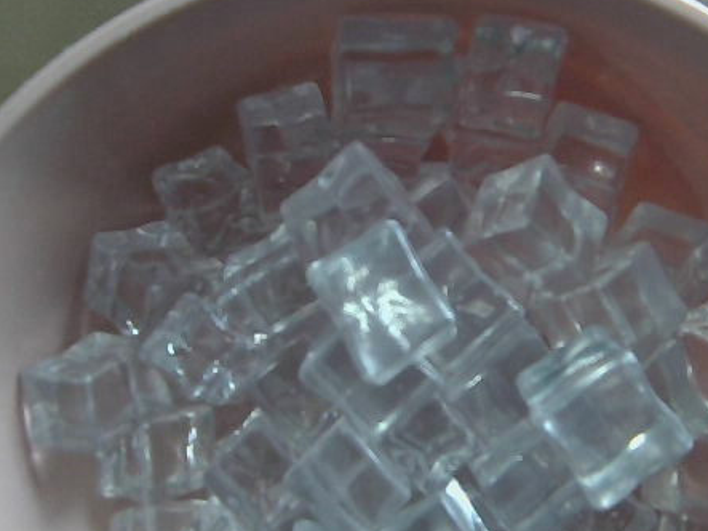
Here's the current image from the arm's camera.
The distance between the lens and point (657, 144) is 16.3 cm.
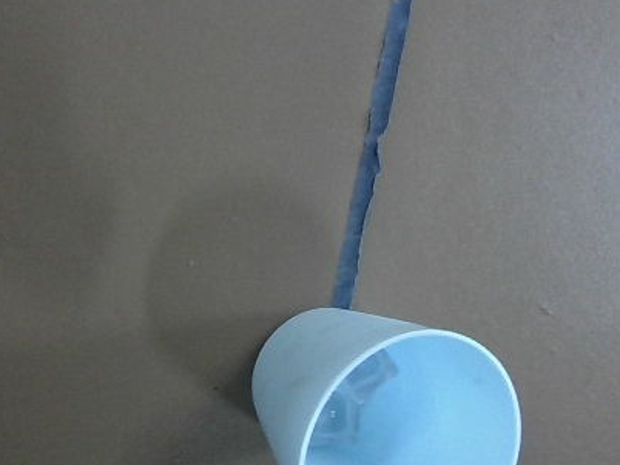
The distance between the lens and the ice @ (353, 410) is 28.2 cm.
